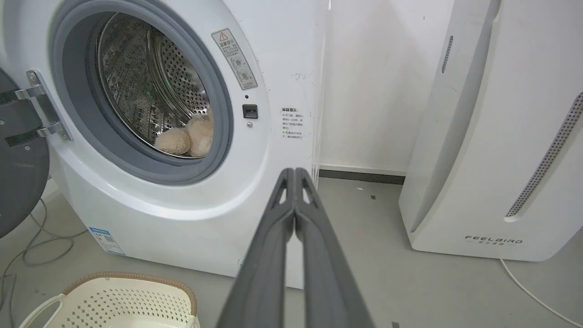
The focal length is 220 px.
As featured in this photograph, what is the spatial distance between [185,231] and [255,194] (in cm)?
23.0

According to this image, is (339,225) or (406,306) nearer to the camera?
(406,306)

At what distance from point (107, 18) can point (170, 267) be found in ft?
2.022

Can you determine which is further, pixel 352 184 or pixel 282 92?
pixel 352 184

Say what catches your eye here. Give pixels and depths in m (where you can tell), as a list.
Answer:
- white cord (530, 294)
- toy (186, 138): 0.552 m

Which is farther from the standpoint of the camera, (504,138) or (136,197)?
(136,197)

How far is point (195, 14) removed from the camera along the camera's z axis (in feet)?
0.939

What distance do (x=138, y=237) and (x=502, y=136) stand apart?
859mm

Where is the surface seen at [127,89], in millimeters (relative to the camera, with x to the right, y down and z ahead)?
(-398, -180, 539)

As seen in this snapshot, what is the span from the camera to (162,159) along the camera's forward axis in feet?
1.731

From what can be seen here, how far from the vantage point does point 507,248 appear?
1.938 feet

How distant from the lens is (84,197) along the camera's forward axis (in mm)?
520

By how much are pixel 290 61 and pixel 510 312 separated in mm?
771

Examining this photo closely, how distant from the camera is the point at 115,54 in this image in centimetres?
47.5

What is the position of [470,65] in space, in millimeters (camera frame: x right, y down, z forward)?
(343, -184, 411)

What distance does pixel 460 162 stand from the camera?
47.6 cm

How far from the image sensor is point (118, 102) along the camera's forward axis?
0.514 m

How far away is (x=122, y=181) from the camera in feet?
1.621
